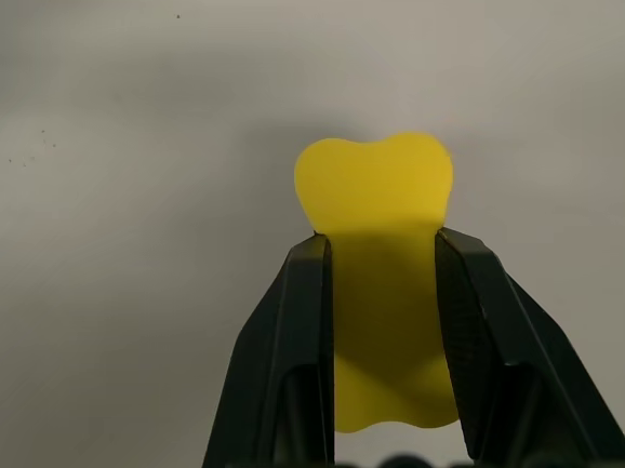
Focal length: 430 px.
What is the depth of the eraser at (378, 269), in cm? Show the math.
True span ~ 6.0 cm
Endpoints: (371, 141), (388, 421)
Apparent span = sqrt((388 - 371)**2 + (421 - 141)**2) = 281 px
Distance = focal length * true span / apparent span = 430 * 6.0 / 281 = 9.2 cm
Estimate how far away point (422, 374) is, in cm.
8.9
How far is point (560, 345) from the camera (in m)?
0.064
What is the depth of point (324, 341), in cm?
6.6
